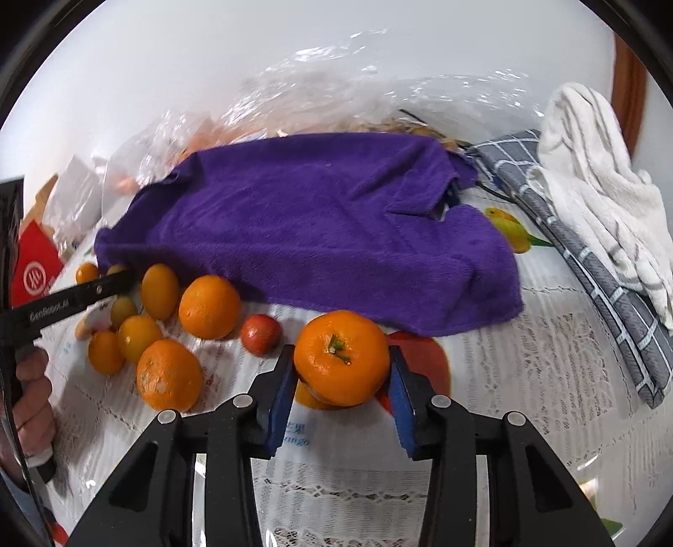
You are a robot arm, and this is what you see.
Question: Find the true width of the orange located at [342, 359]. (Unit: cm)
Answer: 3.8 cm

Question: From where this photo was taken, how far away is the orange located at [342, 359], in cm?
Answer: 9.4 cm

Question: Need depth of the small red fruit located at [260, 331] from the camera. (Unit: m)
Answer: 0.126 m

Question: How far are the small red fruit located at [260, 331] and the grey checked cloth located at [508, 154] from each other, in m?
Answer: 0.293 m

